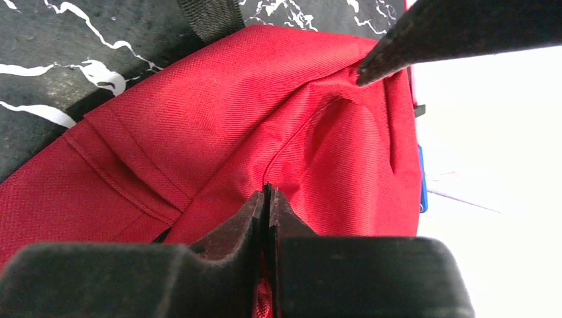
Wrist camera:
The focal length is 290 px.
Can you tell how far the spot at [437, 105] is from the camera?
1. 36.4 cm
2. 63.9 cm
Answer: 1
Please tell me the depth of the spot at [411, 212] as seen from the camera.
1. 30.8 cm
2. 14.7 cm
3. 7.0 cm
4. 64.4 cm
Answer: 1
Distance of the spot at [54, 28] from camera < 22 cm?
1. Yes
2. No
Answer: 1
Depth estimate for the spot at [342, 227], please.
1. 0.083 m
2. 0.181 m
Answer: 2
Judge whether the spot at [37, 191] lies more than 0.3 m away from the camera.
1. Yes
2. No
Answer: 2
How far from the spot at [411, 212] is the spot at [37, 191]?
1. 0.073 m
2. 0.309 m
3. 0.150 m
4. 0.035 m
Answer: 2
